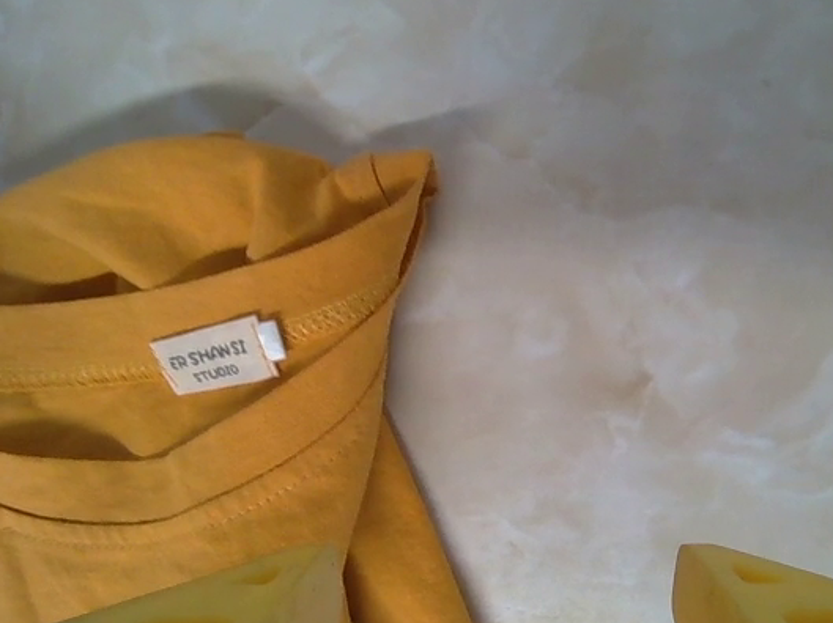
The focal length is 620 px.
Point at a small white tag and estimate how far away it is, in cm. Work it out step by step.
Position in the image: (214, 357)
Opposite edges: (206, 327), (222, 388)
Size in the image = √((222 - 206)² + (388 - 327)²) = 63 px
Real size ≈ 1.7 cm
Depth = focal length × real size / size in the image = 620 × 1.7 / 63 = 16.7 cm
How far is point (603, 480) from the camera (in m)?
0.172
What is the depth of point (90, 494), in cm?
16.5
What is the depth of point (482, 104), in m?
0.173
